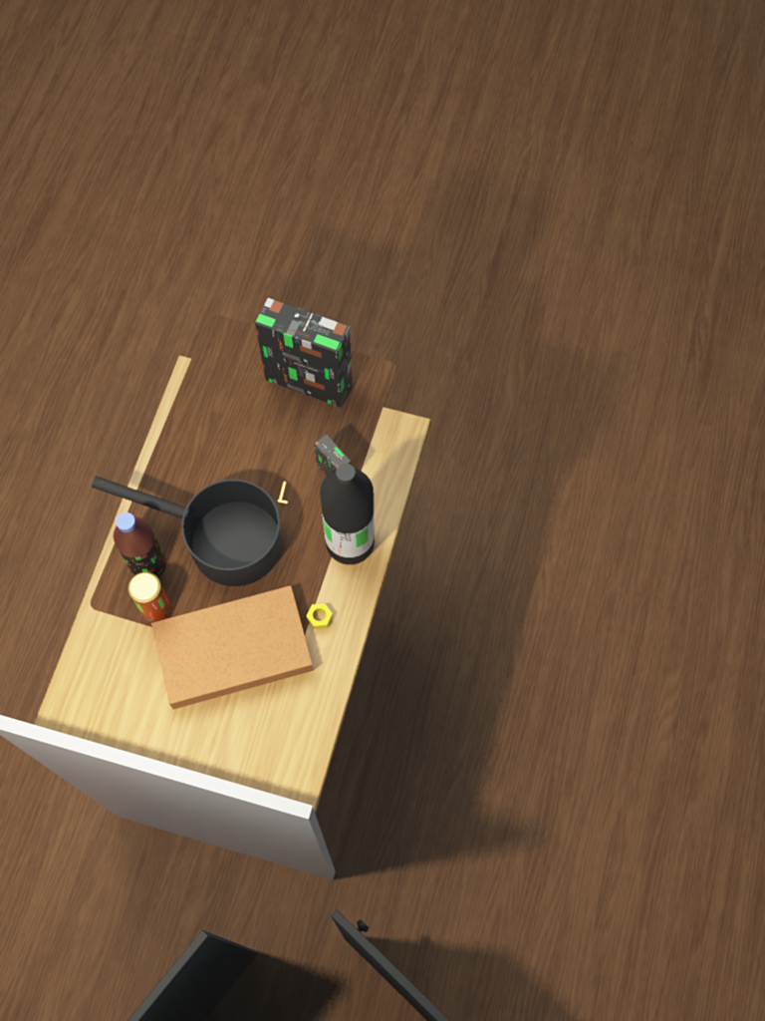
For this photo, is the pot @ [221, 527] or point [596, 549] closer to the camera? pot @ [221, 527]
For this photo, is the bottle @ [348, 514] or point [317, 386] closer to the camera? bottle @ [348, 514]
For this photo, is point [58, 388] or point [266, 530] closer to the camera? point [266, 530]
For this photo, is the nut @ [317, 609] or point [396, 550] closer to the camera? nut @ [317, 609]
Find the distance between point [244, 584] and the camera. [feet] 7.0
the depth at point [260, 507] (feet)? 7.2
